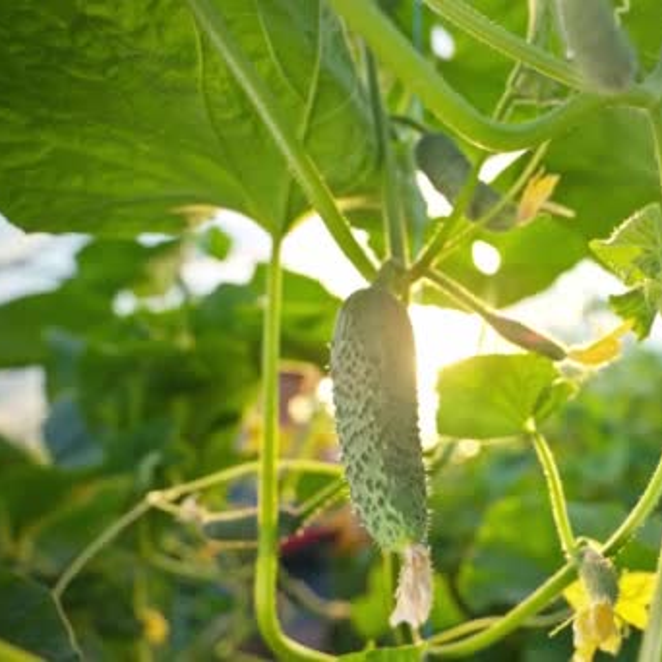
[request] Does pixel (593,16) or pixel (109,109) sit farther from the camera? Format: JSON
[reply] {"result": "pixel (109,109)"}
[request] Which object lies further away from the lens, the hanging green cucumber at (384,436) or pixel (597,171)? Format: JSON
[reply] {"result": "pixel (597,171)"}
[request] Measure the hanging green cucumber at (384,436) to pixel (415,542), straight line. I need it in centimetres. Format: JSON
[reply] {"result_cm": 2.9}
